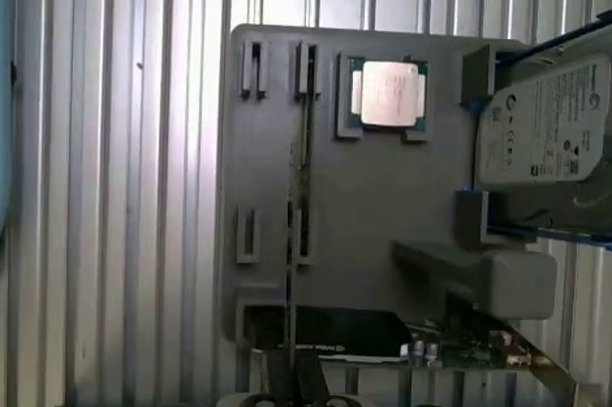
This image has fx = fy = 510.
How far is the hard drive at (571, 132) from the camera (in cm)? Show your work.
Real size ≈ 10.6 cm
Endpoints: (571, 34), (571, 238)
Size in the image = 238 − 34 = 204 px
Depth = focal length × real size ÷ size in the image = 510 × 10.6 ÷ 204 = 26.5 cm
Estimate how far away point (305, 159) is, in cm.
34.8
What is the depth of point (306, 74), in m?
0.33
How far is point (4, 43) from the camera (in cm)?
30.8
